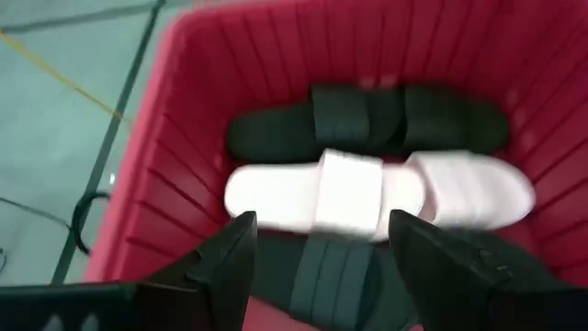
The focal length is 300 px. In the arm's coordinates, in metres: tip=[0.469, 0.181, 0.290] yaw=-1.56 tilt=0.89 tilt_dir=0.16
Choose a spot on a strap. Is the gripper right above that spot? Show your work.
Strap: at (342, 118)
Going straight down, the gripper lands at: (346, 296)
Offset right in the picture ≈ 0.013 m
Offset up in the picture ≈ 0.208 m
Picture right, in the arm's axes = (cos(yaw), sin(yaw)) = (cos(-1.56), sin(-1.56)) = (0.011, -1.000)
Picture up, in the arm's axes = (-sin(yaw), cos(yaw)) = (1.000, 0.011)
Move = offset right × picture right + offset up × picture up = 0.013 × (0.011, -1.000) + 0.208 × (1.000, 0.011) = (0.208, -0.011) m
New position = tip + move = (0.469, 0.181) + (0.208, -0.011) = (0.677, 0.170) m
Length of the move = √(0.208² + (-0.011)²) = 0.208 m
Lined up (within 0.02 m)? 0.208 ≥ 0.02, so no
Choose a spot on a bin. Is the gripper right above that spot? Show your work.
Bin: at (245, 51)
Going straight down, the gripper lands at: (346, 296)
Offset right in the picture ≈ -0.104 m
Offset up in the picture ≈ 0.292 m
Picture right, in the arm's axes = (cos(yaw), sin(yaw)) = (cos(-1.56), sin(-1.56)) = (0.011, -1.000)
Picture up, in the arm's axes = (-sin(yaw), cos(yaw)) = (1.000, 0.011)
Move = offset right × picture right + offset up × picture up = -0.104 × (0.011, -1.000) + 0.292 × (1.000, 0.011) = (0.291, 0.107) m
New position = tip + move = (0.469, 0.181) + (0.291, 0.107) = (0.760, 0.288) m
Length of the move = √(0.291² + 0.107²) = 0.310 m
Lined up (within 0.02 m)? 0.310 ≥ 0.02, so no
